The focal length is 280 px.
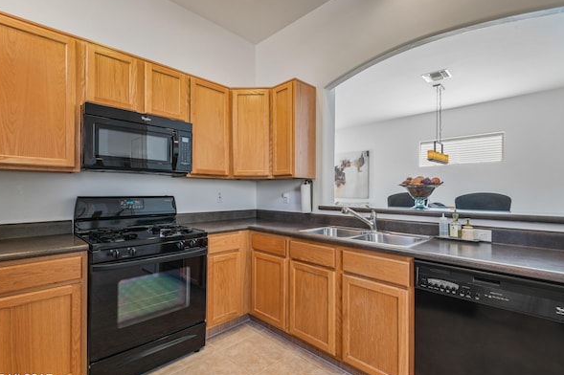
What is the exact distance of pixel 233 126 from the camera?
9.61ft

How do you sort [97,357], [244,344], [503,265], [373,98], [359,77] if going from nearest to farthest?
[503,265] < [97,357] < [244,344] < [359,77] < [373,98]

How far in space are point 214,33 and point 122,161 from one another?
6.32 feet

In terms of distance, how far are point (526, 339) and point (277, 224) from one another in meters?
1.96

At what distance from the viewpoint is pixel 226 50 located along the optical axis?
3289 mm

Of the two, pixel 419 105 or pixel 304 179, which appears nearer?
pixel 304 179

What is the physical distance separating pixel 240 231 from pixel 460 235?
68.1 inches

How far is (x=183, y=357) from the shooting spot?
2.12 metres

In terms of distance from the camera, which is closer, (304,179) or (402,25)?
(402,25)

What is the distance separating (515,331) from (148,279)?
210 centimetres

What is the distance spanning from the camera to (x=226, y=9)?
2.90 m

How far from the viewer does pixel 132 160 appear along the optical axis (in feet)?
7.01

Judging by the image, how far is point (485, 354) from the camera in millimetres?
1389

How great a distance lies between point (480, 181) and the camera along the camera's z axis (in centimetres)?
515

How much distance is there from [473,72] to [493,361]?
3683mm

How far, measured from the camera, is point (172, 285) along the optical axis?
2.07 m

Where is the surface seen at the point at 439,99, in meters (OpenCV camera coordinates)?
(2.71, -1.51, 4.97)

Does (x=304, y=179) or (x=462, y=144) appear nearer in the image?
(x=304, y=179)

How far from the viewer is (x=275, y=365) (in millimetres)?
2051

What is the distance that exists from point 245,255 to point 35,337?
1.53 meters

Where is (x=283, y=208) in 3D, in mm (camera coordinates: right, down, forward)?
(19, 237, 3233)

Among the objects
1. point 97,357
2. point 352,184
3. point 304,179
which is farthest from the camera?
point 352,184

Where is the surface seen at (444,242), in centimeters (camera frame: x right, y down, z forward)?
(107, 36, 187)
